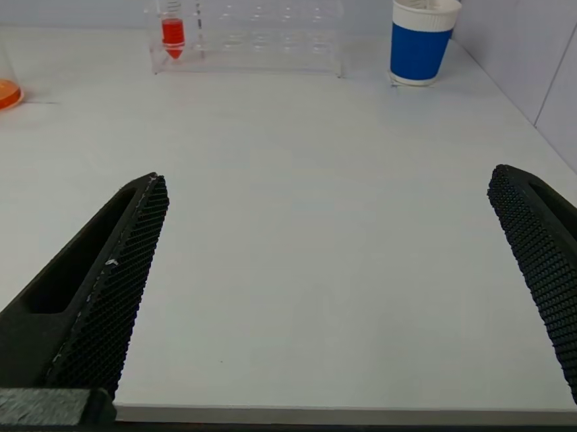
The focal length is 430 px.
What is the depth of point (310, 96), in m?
0.494
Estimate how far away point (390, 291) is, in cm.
27.4
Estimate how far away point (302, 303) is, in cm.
26.4
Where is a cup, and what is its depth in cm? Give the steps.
Position in the image: (422, 26)
Opposite edges: (392, 38), (448, 41)
Size in the image = √((448 - 392)² + (41 - 38)²) = 56 px
Physical size ≈ 6.3 cm
Distance from the camera = focal length × physical size / size in the image = 430 × 6.3 / 56 = 48.4 cm
